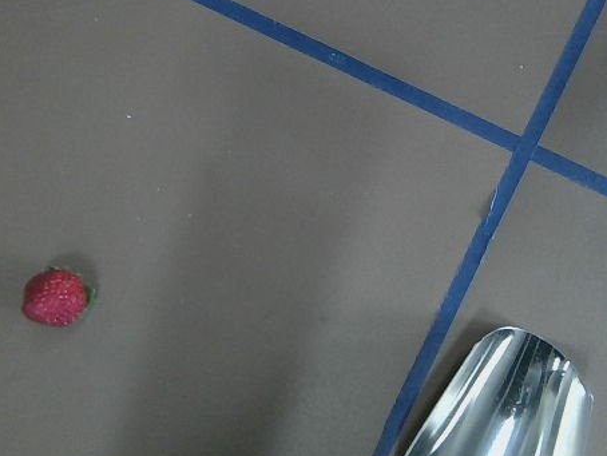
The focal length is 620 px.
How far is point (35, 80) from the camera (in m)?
0.355
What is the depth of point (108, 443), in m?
0.353
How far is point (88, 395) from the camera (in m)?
0.353
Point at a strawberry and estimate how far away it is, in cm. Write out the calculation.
Pixel: (56, 296)
Edges: (33, 278), (77, 317)
Apparent span = sqrt((77 - 33)^2 + (317 - 278)^2) = 59 px
Actual span: about 3.1 cm
Distance = focal length * actual span / apparent span = 620 * 3.1 / 59 = 32.6 cm
